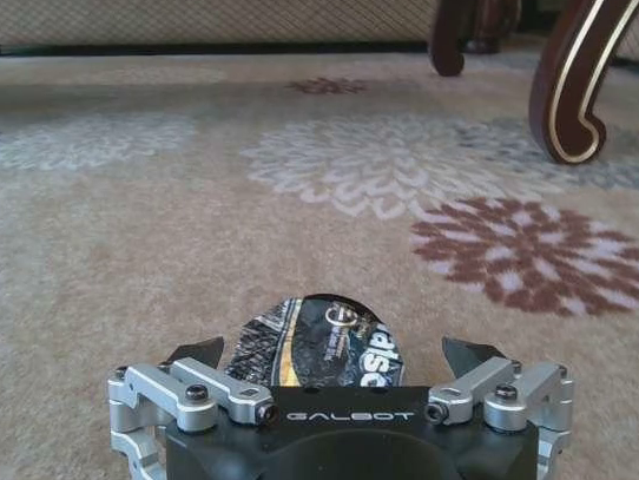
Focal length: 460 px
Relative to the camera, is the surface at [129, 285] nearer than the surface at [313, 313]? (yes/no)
no
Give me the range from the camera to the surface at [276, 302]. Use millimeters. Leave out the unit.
362
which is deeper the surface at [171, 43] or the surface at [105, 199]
surface at [171, 43]
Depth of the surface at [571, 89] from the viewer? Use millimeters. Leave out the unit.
592
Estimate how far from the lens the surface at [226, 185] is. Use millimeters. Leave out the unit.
572
